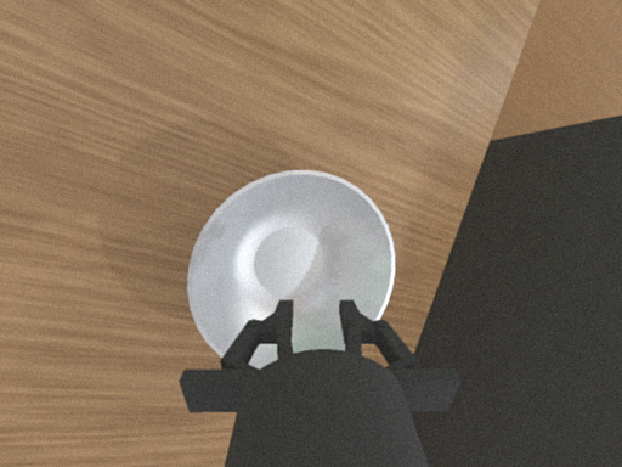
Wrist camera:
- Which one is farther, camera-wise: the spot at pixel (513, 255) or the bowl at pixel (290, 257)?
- The spot at pixel (513, 255).
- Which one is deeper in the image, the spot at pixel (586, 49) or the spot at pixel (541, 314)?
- The spot at pixel (586, 49).
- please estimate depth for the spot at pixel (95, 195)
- 17.9 cm.
